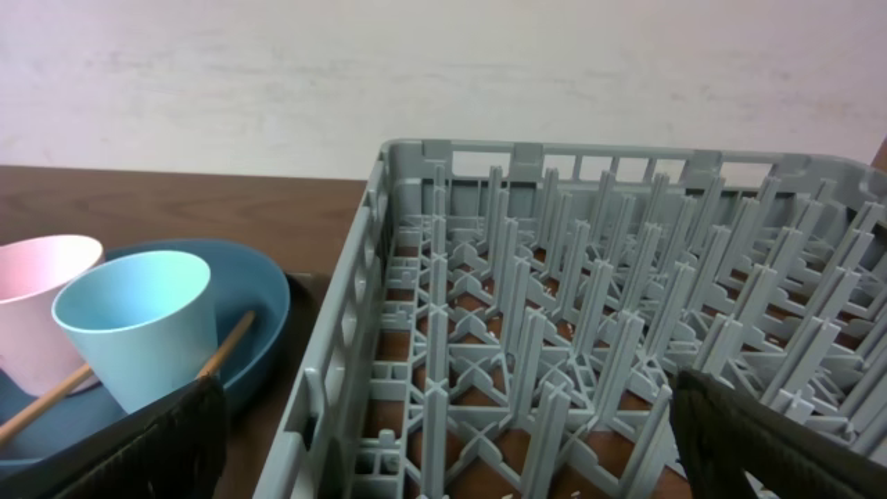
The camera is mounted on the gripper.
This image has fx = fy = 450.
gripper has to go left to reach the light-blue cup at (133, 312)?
yep
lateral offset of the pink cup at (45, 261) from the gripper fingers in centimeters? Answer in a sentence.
To be in line with the pink cup at (45, 261), the fingertips should slide 26.1 cm left.
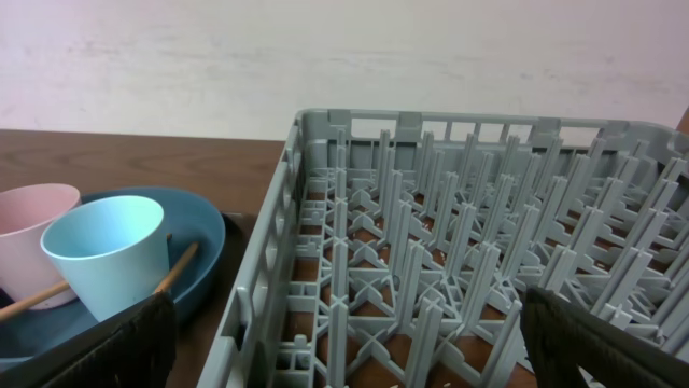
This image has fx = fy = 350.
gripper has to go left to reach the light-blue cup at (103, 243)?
yep
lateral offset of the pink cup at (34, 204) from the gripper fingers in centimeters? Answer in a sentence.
To be in line with the pink cup at (34, 204), the fingertips should slide 26.1 cm left.
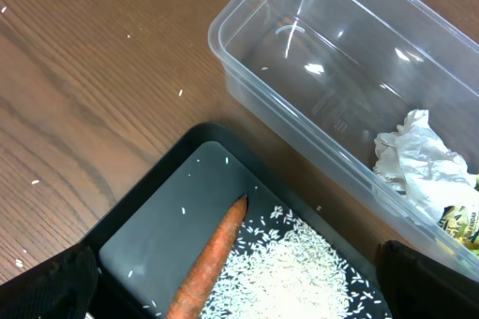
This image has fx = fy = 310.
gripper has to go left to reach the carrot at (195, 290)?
yep
